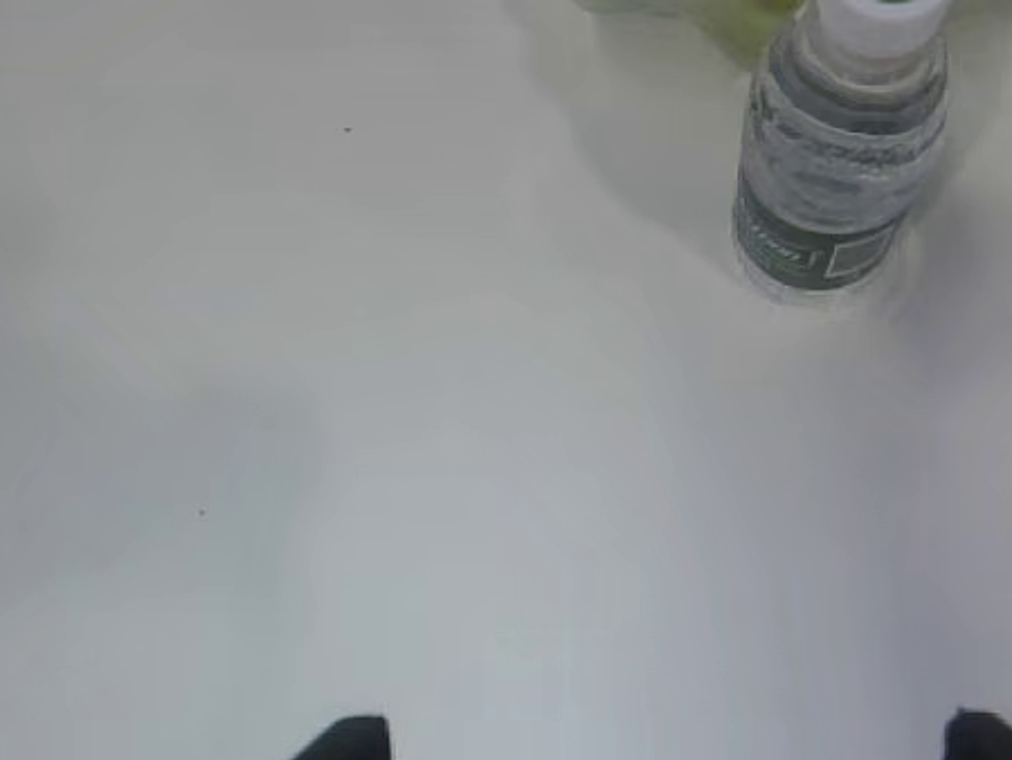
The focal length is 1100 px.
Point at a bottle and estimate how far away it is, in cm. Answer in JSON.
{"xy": [844, 133], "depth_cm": 30.4}
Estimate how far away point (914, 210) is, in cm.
43.4
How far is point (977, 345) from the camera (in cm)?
42.5
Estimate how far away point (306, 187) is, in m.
0.447
